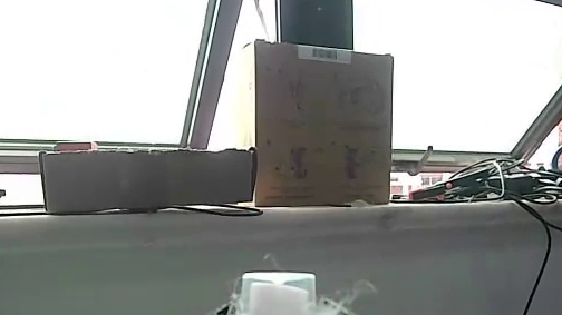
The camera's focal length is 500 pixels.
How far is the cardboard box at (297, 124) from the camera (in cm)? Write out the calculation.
True span ~ 19.8 cm
Edges: (239, 123), (390, 126)
Span in pixels = sqrt((390 - 239)**2 + (126 - 123)**2) = 151 px
Depth = focal length * true span / span in pixels = 500 * 19.8 / 151 = 65.6 cm
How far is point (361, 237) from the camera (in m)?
0.606
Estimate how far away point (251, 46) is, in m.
0.579
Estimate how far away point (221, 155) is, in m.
0.475
